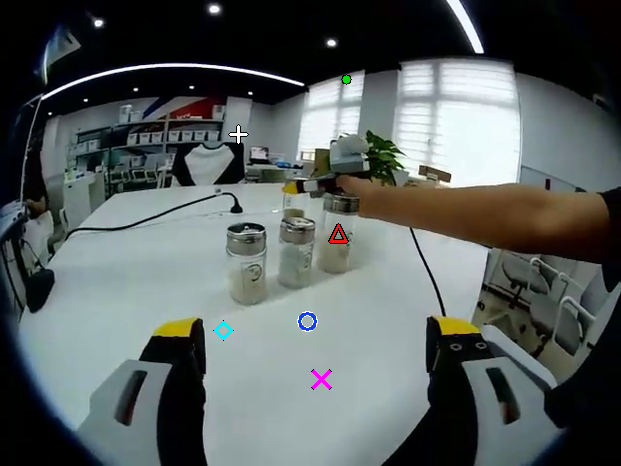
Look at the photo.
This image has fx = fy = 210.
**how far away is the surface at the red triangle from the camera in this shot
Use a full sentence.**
Seen from the camera, the surface at the red triangle lies at a depth of 0.297 m.

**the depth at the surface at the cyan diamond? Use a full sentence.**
Judging by eye, the surface at the cyan diamond is 0.175 m from the camera.

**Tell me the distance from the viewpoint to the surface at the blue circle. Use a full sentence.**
In this image, the depth of the surface at the blue circle is roughly 0.212 m.

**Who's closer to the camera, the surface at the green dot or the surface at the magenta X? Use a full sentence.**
In the comparison between the surface at the green dot and the surface at the magenta X, the closer to the camera is the surface at the magenta X.

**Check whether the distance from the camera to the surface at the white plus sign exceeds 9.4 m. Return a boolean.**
false

